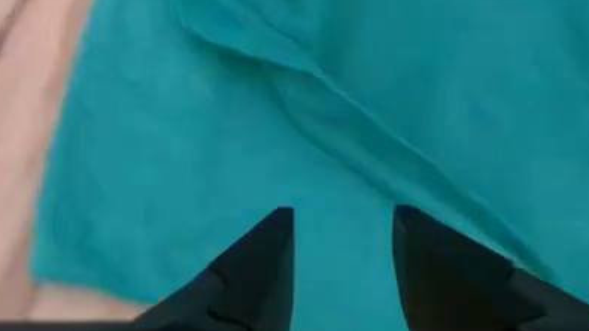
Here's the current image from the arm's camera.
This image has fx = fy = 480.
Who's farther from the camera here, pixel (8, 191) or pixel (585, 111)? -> Out of pixel (8, 191) and pixel (585, 111), the one further from the camera is pixel (585, 111).
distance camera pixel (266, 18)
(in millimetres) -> In this image, the depth of pixel (266, 18) is roughly 234 millimeters.
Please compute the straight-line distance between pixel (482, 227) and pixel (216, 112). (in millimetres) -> Going straight from pixel (482, 227) to pixel (216, 112) covers 138 millimeters.
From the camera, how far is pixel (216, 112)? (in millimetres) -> The z-distance from the camera to pixel (216, 112) is 223 millimeters.
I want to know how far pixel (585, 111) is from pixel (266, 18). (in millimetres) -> Pixel (585, 111) and pixel (266, 18) are 175 millimeters apart.
